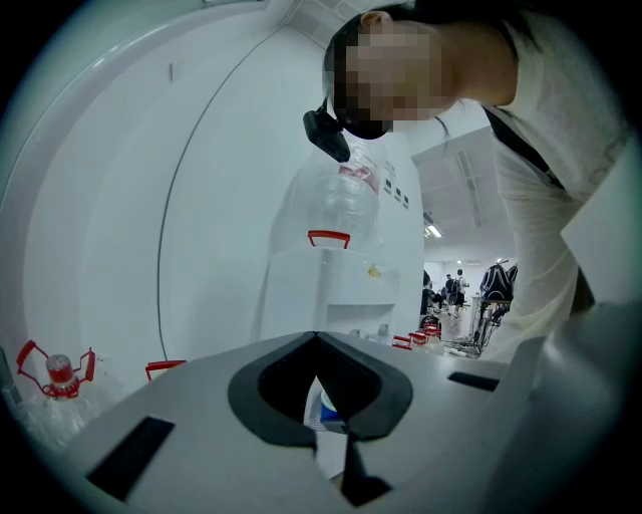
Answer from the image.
Point to the dispenser, then give the depth in mm. -> [332, 291], 260 mm
How much farther than the spot at pixel [397, 135] is the spot at pixel [436, 191] from the camera? Answer in a sentence. -> With the spot at pixel [397, 135] set to zero depth, the spot at pixel [436, 191] sits at 2271 mm.
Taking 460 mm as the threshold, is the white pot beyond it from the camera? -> I can't tell, because I don't see any white pot.
Is it more than 1000 mm from the camera to the spot at pixel [245, 261]? -> No
